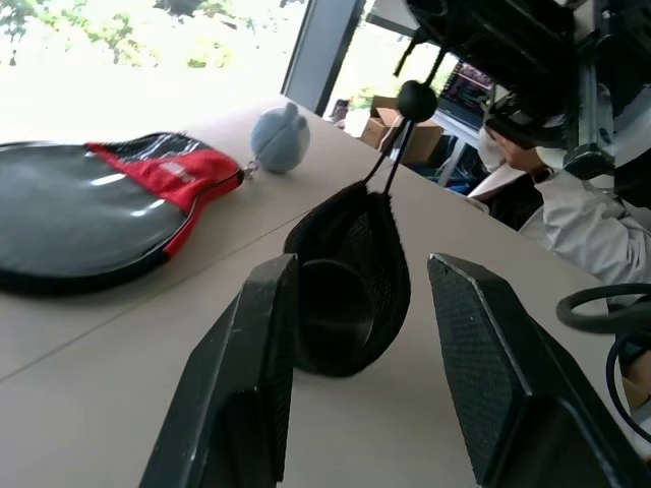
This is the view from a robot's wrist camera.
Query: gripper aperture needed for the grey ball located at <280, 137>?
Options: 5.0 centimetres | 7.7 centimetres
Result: 7.7 centimetres
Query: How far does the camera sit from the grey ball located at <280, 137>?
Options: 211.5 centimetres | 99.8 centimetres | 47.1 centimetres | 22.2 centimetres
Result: 47.1 centimetres
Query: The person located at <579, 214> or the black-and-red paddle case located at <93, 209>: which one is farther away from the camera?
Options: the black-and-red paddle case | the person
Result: the person
